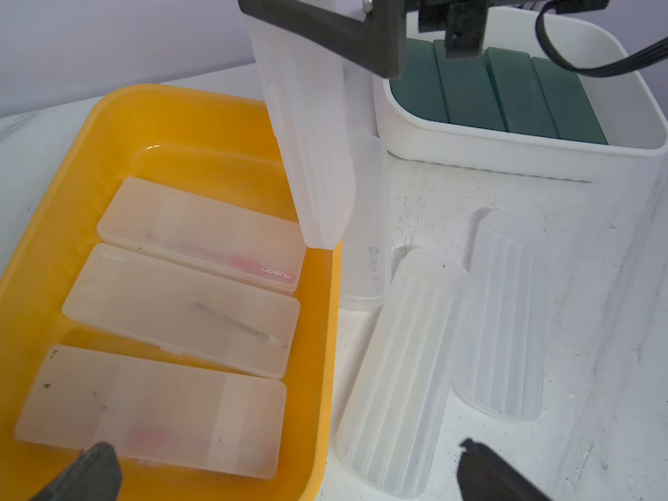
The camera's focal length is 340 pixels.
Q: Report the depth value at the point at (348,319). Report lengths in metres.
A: 0.343 metres
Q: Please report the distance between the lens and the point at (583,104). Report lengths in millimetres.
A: 537 millimetres
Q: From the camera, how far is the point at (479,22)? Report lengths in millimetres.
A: 136 millimetres
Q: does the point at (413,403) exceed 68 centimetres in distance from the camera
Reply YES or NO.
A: NO
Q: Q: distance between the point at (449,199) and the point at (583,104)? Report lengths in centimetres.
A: 26.2 centimetres
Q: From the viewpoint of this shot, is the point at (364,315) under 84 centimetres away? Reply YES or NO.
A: YES
